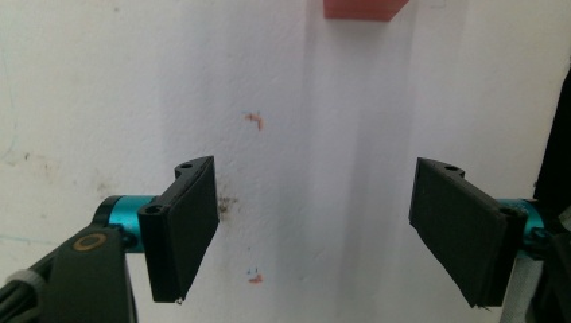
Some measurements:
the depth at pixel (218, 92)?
I'd estimate 157 millimetres.
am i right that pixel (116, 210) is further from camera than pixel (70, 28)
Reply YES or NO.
NO
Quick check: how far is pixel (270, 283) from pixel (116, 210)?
Estimated: 123 millimetres.
